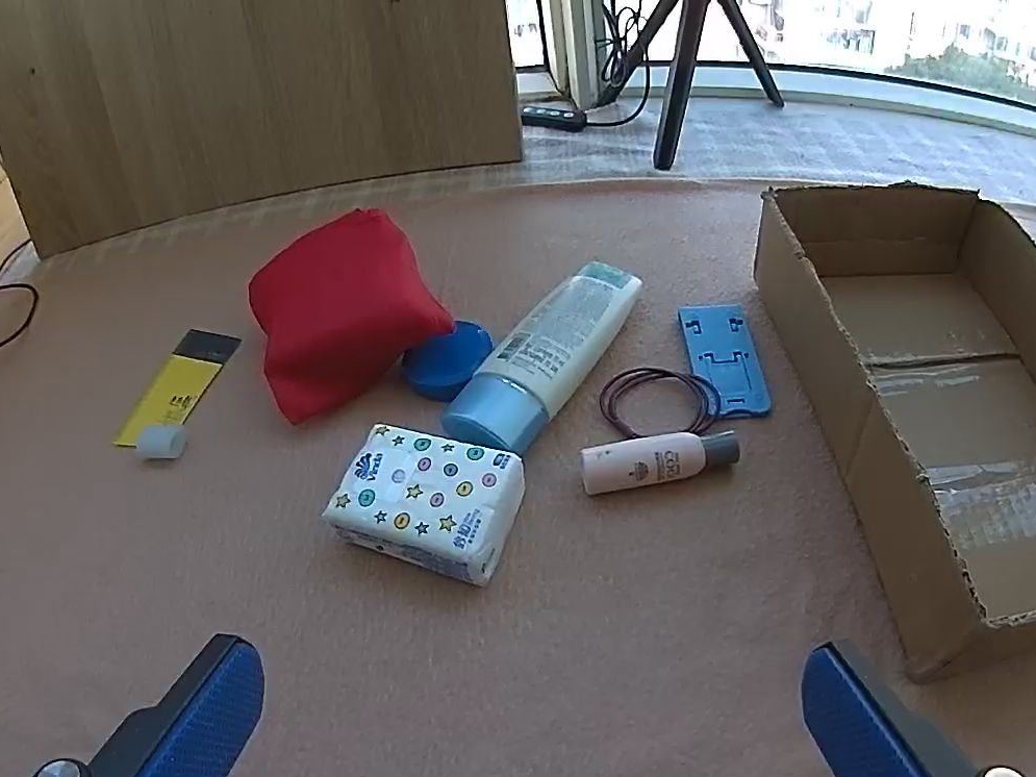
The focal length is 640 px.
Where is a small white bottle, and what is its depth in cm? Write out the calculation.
Pixel: (657, 459)
Edges: (582, 472), (739, 445)
Span in the image = √((739 - 582)² + (472 - 445)²) = 159 px
True span ≈ 7.3 cm
Distance = focal length · true span / span in the image = 640 · 7.3 / 159 = 29.4 cm
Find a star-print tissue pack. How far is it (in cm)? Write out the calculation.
Pixel: (431, 502)
Edges: (348, 468), (510, 526)
Span in the image = √((510 - 348)² + (526 - 468)²) = 172 px
True span ≈ 7.7 cm
Distance = focal length · true span / span in the image = 640 · 7.7 / 172 = 28.7 cm
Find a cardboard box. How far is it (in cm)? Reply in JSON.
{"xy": [1015, 473], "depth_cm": 26.0}
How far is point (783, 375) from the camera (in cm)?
31.9
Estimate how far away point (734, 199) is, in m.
0.423
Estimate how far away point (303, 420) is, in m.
0.338
